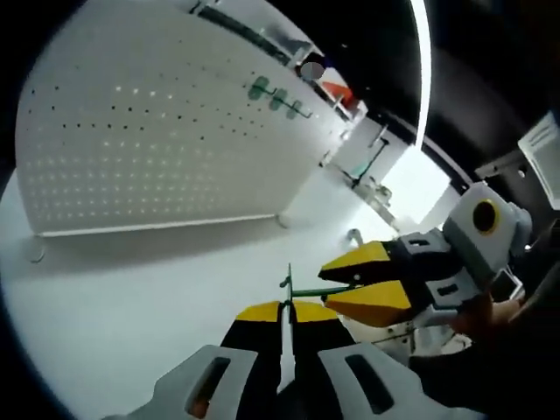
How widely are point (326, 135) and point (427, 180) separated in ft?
17.940

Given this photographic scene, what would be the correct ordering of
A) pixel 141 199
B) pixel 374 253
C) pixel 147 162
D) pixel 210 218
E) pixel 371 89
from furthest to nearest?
pixel 371 89 > pixel 210 218 > pixel 141 199 > pixel 147 162 > pixel 374 253

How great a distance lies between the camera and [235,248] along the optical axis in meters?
0.416

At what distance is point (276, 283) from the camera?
398mm

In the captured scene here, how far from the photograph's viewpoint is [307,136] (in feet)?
1.374

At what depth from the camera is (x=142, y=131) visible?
0.601ft

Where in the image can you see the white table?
[131,297]

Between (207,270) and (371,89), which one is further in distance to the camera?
(371,89)

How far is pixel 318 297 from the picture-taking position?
42.7 cm

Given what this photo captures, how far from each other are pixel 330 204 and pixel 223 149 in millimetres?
860

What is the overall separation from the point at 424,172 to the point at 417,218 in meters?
1.341

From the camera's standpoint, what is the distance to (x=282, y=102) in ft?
0.989

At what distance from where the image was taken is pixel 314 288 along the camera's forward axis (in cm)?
45.2

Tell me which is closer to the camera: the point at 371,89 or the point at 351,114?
the point at 371,89

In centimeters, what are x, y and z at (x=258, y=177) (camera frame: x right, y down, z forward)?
(-5.6, -8.5, 42.5)

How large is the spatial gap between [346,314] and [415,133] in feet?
18.145

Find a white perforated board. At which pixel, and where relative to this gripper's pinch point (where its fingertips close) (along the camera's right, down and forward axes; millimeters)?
(157, 131), offset (-174, -166, 77)

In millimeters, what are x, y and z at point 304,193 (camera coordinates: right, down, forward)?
(117, -103, 960)

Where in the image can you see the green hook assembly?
(307,293)

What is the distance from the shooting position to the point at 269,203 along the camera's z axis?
1.779 feet
